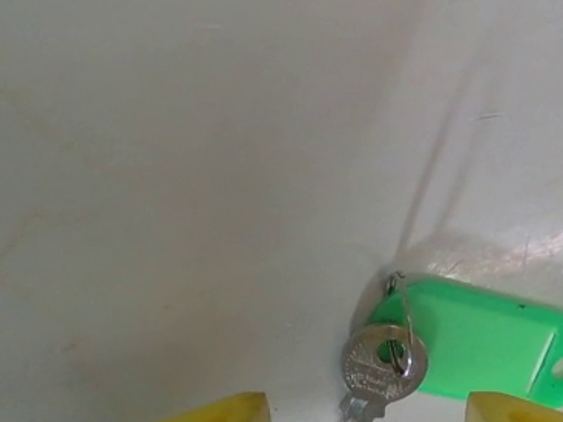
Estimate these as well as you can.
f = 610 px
- What distance is the green-tagged key at pixel [480, 346] from the camera at? Roughly is fine.
- 11 cm
- Tell me how far into the scene the point at [505, 134] sits, measured from the camera. Roughly is fine.
- 11 cm
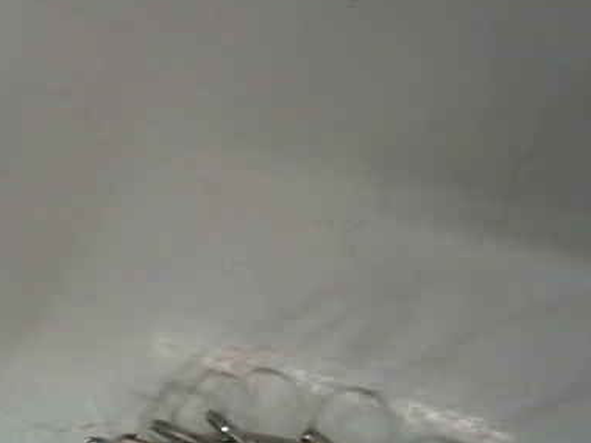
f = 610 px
- What distance is the point at [459, 47] from the camera at? Roughly is fine.
- 12 cm
- Tell me how far into the scene the point at [554, 183] sits, measured from the camera. Roughly is fine.
- 12 cm
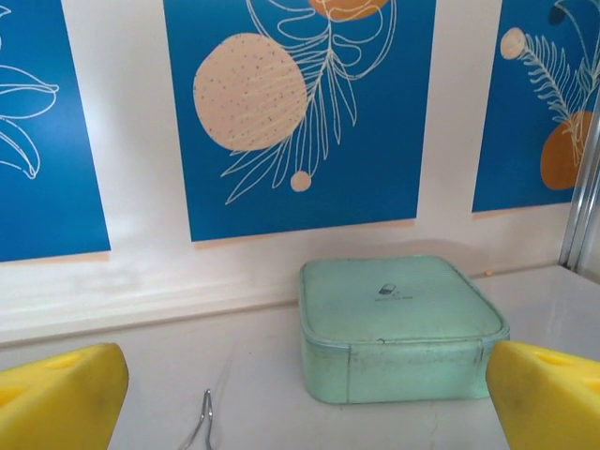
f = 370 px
- What distance is the mint case at pixel [398, 324] from the camera at? Roughly is fine.
- 45 cm
- Tell me how far into the scene the point at [289, 135] sits, measured from the camera. Roughly is fine.
- 60 cm
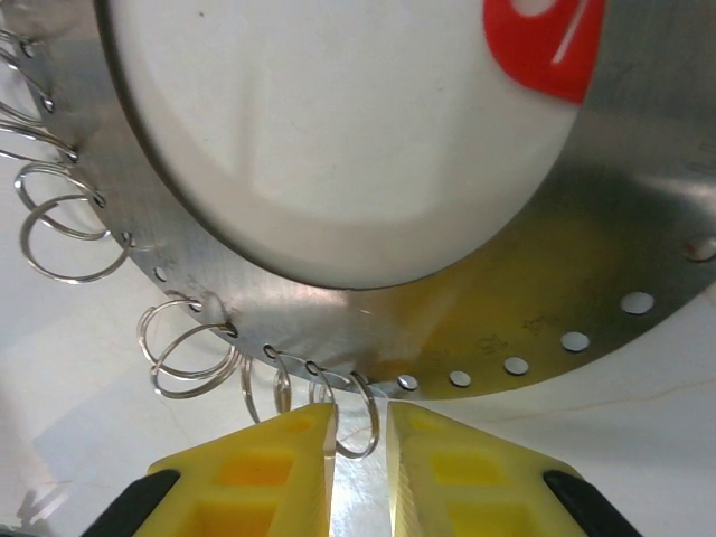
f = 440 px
- What distance is the red tag at pixel [548, 45] from the camera at? Roughly is fine.
- 6 cm
- Tell me how far into the scene the point at [203, 366] sits, measured from the camera. Roughly is fine.
- 13 cm
